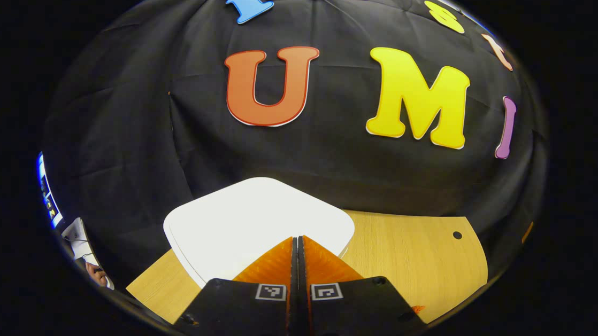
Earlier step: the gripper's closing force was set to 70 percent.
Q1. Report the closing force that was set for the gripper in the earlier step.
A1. The gripper's closing force was set to 70 percent.

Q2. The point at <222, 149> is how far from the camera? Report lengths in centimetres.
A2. 56.0 cm

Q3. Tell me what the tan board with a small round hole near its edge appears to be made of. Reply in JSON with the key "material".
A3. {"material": "wood"}

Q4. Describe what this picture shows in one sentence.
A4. A gripper with orange fingers points toward a white rounded panel and a tan board, with colorful cut-out letters on a black cloth beyond them.

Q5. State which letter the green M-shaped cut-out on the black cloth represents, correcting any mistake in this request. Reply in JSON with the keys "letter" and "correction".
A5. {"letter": "M", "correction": "The M is yellow, not green."}

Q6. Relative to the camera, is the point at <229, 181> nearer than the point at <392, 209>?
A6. no

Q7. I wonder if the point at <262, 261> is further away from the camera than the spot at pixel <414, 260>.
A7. no

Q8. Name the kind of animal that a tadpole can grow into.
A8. A tadpole can grow into a frog.

